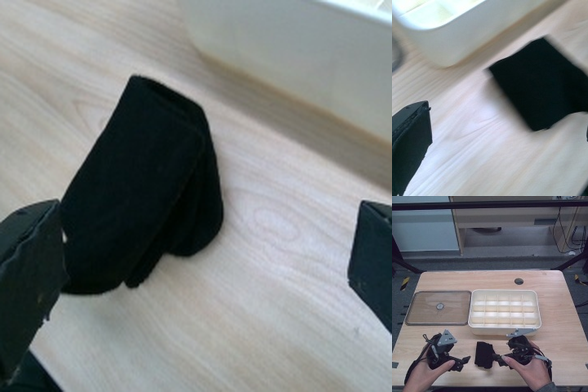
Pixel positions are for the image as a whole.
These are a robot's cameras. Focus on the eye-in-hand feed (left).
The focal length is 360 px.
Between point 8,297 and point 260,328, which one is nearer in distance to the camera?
point 8,297

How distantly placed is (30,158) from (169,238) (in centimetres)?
12.0

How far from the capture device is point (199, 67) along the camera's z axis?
0.233 m

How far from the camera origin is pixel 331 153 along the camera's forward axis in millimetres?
192

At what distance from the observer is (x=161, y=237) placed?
186 mm

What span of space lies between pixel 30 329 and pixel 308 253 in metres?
0.134

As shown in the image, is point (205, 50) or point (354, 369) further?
point (205, 50)

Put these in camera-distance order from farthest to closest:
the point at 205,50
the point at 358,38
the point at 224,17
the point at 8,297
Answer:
1. the point at 205,50
2. the point at 224,17
3. the point at 358,38
4. the point at 8,297

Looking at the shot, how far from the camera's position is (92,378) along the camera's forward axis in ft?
0.569

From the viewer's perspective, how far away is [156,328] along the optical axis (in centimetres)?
17.6

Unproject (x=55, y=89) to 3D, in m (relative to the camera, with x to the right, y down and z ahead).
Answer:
(-0.102, -0.077, 0.254)

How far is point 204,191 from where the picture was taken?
0.621 ft

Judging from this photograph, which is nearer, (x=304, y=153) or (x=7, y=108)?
(x=304, y=153)

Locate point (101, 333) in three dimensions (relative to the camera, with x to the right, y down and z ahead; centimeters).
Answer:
(-4.8, 7.0, 18.1)

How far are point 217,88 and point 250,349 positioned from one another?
0.488 feet

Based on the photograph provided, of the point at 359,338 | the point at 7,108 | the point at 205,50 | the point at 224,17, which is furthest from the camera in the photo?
the point at 7,108

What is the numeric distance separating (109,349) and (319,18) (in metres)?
0.175

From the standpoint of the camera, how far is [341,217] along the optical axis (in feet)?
0.587

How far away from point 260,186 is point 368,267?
0.104 meters

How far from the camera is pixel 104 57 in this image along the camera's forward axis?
25.6 centimetres

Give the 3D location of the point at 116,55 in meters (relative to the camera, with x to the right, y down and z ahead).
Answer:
(-0.057, -0.101, 0.254)

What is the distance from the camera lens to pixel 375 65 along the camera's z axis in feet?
0.471

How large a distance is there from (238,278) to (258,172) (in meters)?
0.058
